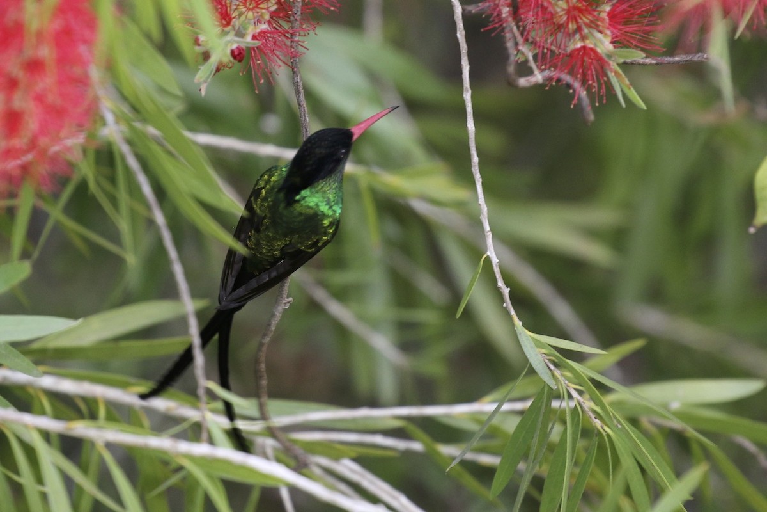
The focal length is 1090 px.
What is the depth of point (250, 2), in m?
0.342
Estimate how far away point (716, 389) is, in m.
0.512
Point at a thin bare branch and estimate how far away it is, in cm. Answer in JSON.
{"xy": [170, 253], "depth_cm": 40.9}
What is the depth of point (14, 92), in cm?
35.3
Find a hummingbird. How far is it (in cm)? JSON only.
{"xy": [277, 239], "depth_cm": 35.5}
